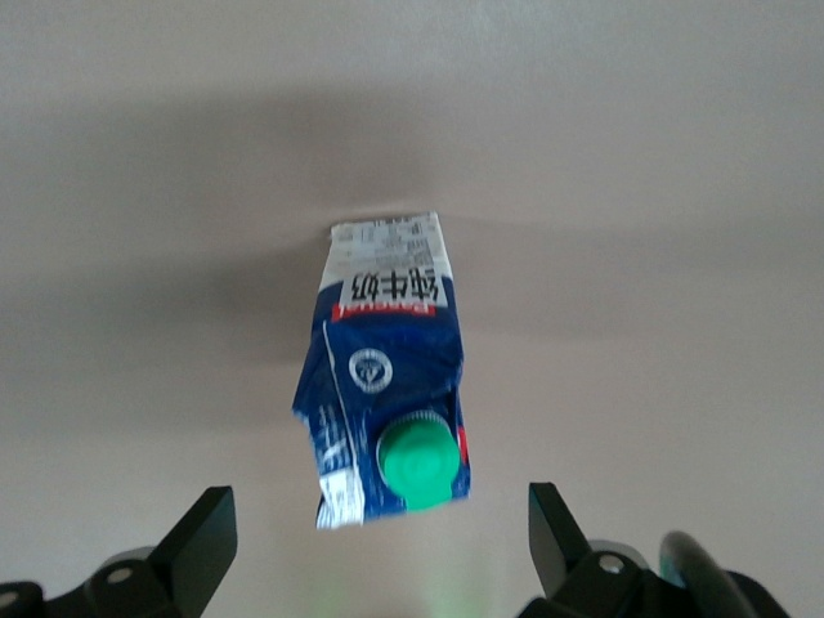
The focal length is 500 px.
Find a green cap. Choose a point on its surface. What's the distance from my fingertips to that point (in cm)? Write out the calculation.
Where the fingertips would meet: pixel (382, 492), depth ≈ 16.4 cm
Green cap: pixel (417, 462), depth ≈ 18.5 cm
Ahead = object depth − fingertip depth = 18.5 − 16.4 = 2.1 cm
Right of the fingertips ≈ 1.2 cm
Down from the fingertips ≈ -0.3 cm
Distance = √(ahead² + right² + down²) = √(2.1² + 1.2² + (-0.3)²) = 2.4 cm
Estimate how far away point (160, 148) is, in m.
0.324
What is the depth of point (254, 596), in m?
0.532
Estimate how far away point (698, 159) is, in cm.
34.2
